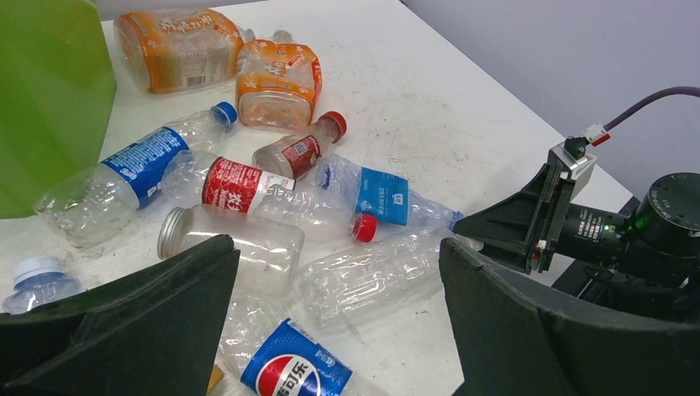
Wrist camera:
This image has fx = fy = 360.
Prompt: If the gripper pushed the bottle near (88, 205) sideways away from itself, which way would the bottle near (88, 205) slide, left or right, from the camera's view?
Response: left

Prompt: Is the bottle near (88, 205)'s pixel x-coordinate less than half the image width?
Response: yes

